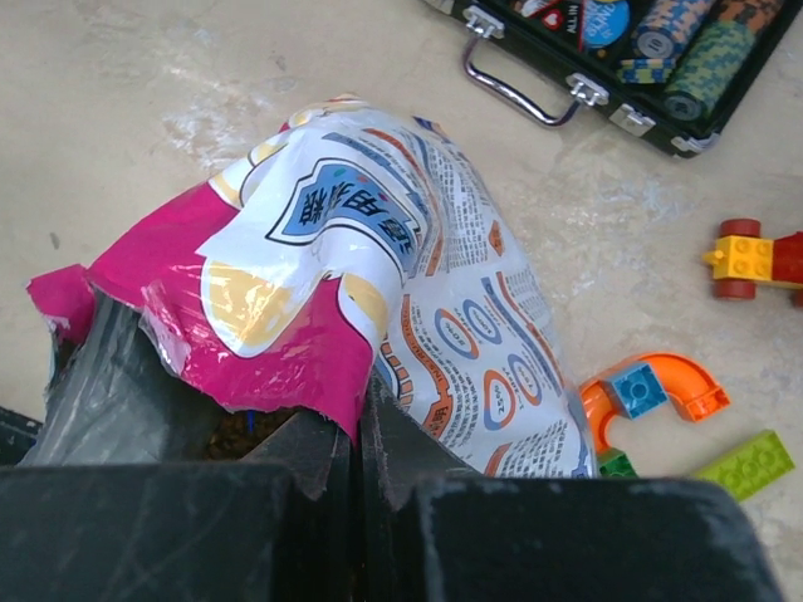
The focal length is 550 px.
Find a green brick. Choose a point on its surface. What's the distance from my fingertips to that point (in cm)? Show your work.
Where the fingertips would meet: at (353, 405), depth: about 14.8 cm
Green brick: at (748, 469), depth: about 40.9 cm
Ahead = object depth - fingertip depth = 40.9 - 14.8 = 26.1 cm
Right of the fingertips: about 29.6 cm
Down from the fingertips: about 9.6 cm
Distance = sqrt(ahead^2 + right^2 + down^2) = sqrt(26.1^2 + 29.6^2 + 9.6^2) = 40.6 cm
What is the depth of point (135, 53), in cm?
45.5
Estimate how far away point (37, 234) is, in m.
0.446
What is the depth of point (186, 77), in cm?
45.3
